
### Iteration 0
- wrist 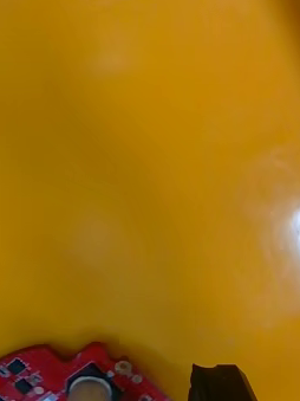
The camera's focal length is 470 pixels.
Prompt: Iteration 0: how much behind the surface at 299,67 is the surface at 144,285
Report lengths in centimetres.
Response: 2.8 centimetres


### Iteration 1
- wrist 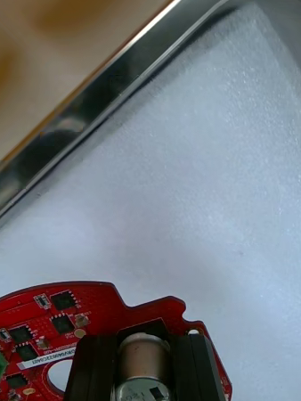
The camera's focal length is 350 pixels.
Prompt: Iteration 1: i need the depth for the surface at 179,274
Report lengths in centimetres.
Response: 19.1 centimetres

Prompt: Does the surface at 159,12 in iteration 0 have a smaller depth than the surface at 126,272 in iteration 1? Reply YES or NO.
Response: YES

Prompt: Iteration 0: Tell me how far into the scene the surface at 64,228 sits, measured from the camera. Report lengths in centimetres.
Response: 15.0 centimetres

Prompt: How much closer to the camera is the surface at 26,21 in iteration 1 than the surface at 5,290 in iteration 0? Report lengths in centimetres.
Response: 2.8 centimetres

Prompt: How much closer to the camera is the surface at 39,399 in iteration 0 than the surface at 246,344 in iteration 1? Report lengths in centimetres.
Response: 4.8 centimetres

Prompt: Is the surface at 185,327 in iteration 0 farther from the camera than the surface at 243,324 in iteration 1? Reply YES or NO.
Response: NO

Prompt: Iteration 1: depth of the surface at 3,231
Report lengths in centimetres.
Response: 16.4 centimetres

